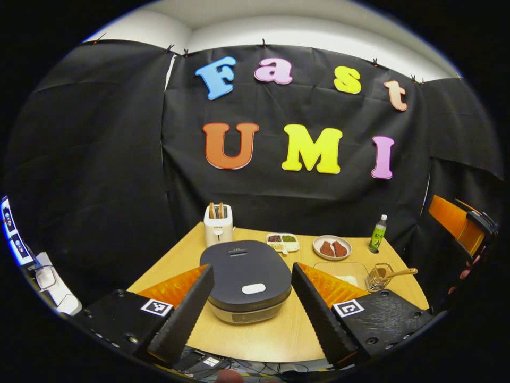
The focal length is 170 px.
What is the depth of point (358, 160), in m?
0.82
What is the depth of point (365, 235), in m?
0.86
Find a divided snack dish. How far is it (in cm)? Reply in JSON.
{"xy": [282, 242], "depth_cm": 73.2}
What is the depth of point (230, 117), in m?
0.85
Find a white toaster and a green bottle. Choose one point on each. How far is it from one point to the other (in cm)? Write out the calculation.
White toaster: pixel (218, 225), depth ≈ 61.7 cm
Green bottle: pixel (377, 233), depth ≈ 60.8 cm
Difference in the image plane ≈ 68.9 cm
Depth difference = 61.7 − 60.8 = 0.9 cm
Distance = √(difference in the image plane² + depth difference²) = √(68.9² + 0.9²) = 68.9 cm
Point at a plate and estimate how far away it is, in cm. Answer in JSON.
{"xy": [332, 248], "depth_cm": 67.2}
